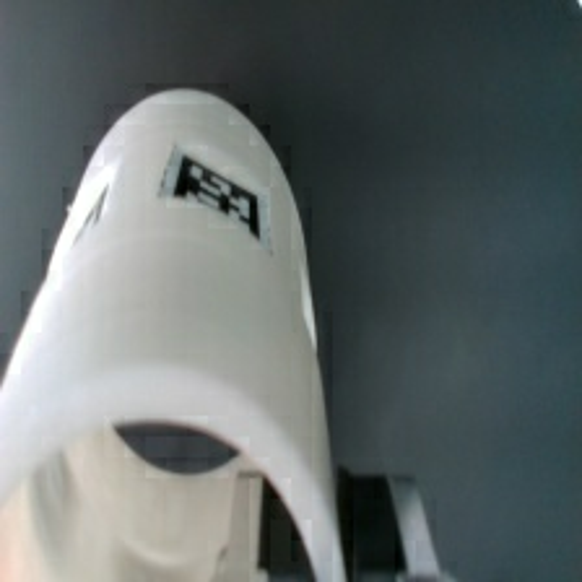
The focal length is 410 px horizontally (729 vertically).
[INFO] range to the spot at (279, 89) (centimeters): 18.0
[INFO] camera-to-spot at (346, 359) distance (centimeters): 20.1
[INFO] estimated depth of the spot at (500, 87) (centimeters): 19.0
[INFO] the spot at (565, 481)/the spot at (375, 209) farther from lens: spot at (565, 481)
